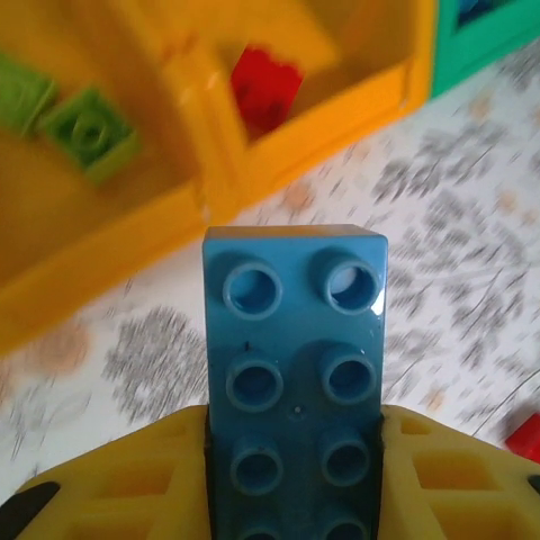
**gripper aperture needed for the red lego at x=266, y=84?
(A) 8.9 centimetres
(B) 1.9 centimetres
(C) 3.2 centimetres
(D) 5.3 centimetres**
(C)

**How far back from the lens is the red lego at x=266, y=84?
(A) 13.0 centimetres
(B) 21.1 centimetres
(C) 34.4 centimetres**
(B)

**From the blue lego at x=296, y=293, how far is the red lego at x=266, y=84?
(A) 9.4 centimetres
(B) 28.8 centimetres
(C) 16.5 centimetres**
(C)

